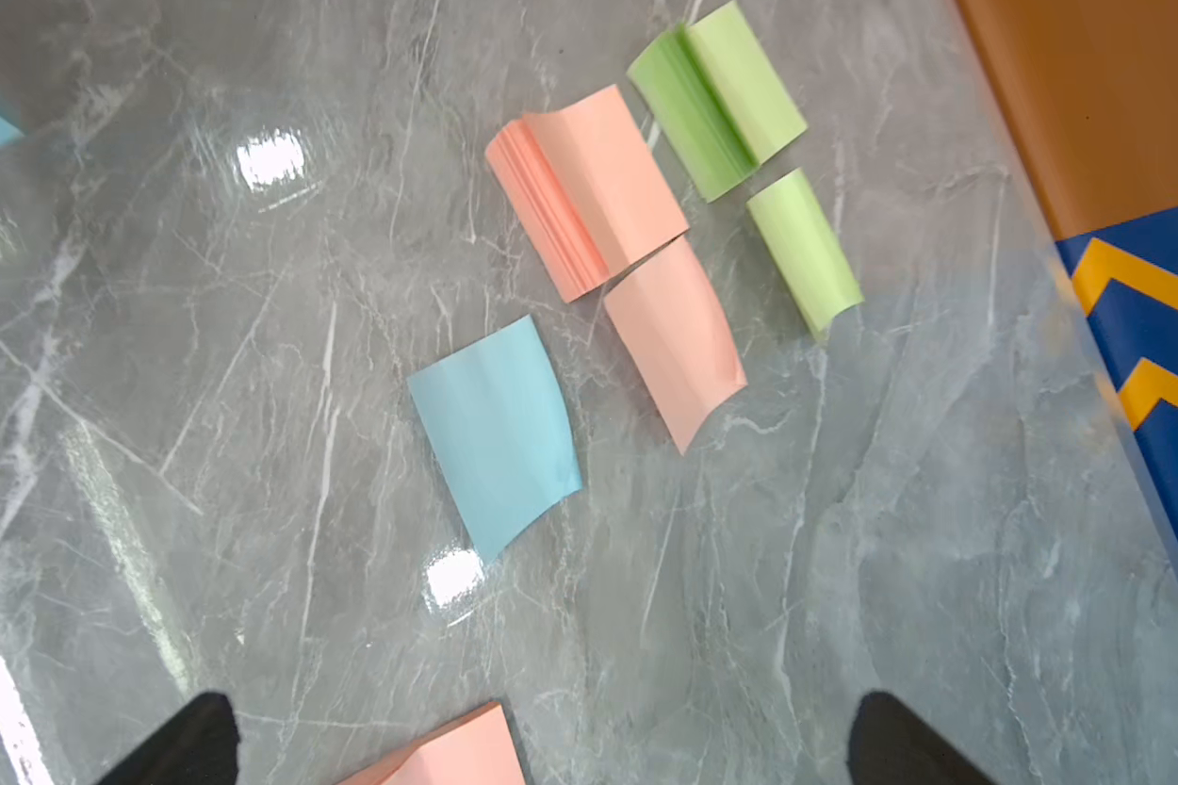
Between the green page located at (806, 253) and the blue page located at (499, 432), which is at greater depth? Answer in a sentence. Between the green page located at (806, 253) and the blue page located at (499, 432), the greater distance from the camera belongs to the green page.
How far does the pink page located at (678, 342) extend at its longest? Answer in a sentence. The span of the pink page located at (678, 342) along its longest direction is 3.0in.
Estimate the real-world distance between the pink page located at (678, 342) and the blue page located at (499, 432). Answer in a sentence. The pink page located at (678, 342) and the blue page located at (499, 432) are 4.1in apart.
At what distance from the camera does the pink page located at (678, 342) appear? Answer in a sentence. The depth at the pink page located at (678, 342) is 12.4in.
